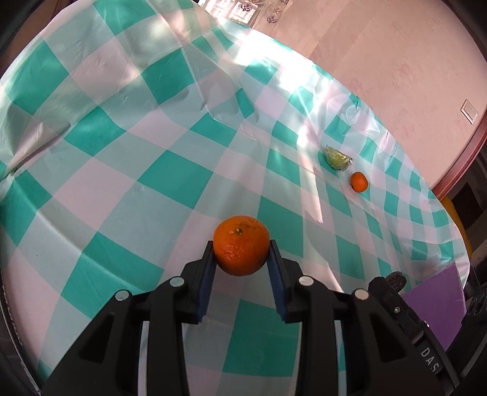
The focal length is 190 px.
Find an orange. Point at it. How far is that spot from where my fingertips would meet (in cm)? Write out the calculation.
Where the fingertips would meet: pixel (242, 249), depth: about 13.1 cm
Orange: pixel (240, 239), depth: about 10.0 cm
Ahead = object depth - fingertip depth = 10.0 - 13.1 = -3.1 cm
Right of the fingertips: about -0.1 cm
Down from the fingertips: about -1.4 cm
Total distance = sqrt(ahead^2 + right^2 + down^2) = sqrt((-3.1)^2 + (-0.1)^2 + (-1.4)^2) = 3.4 cm
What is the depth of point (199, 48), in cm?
19.2
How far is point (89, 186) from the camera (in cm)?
11.4
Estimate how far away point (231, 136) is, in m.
0.25
